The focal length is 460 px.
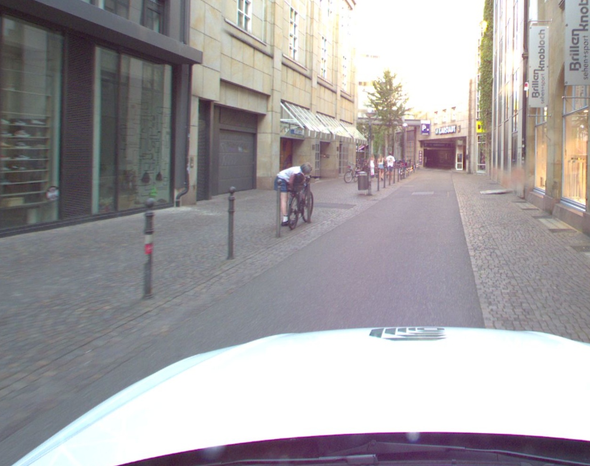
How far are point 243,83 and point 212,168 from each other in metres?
3.48

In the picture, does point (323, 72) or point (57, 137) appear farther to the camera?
point (323, 72)

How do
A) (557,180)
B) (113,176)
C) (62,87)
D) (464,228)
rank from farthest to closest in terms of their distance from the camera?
(113,176)
(557,180)
(62,87)
(464,228)

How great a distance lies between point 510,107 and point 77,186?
615 inches

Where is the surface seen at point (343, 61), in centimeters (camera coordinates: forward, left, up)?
(3047, -331, 1166)

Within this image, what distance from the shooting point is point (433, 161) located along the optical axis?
196ft

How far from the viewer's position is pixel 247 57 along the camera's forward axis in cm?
1671

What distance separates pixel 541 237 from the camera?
7.67 metres

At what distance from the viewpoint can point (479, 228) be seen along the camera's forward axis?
29.0ft

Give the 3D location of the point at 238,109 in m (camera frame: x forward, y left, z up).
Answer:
(17.61, 2.03, 4.61)

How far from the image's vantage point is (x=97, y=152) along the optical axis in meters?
11.2

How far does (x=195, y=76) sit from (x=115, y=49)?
2.64 m

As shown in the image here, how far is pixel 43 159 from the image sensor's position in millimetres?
9761

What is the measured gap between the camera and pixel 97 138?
11147 millimetres

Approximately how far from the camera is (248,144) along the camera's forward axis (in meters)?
19.2

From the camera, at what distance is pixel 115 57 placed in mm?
11215

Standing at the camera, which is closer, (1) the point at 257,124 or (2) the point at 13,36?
(2) the point at 13,36

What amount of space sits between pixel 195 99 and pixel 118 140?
3.30m

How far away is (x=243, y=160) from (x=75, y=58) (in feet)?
30.6

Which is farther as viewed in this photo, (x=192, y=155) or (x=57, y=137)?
(x=192, y=155)

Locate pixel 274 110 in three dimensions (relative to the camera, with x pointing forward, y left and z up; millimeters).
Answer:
(19280, 781, 5082)

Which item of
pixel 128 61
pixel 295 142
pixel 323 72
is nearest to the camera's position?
pixel 128 61

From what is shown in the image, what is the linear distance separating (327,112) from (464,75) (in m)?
17.2
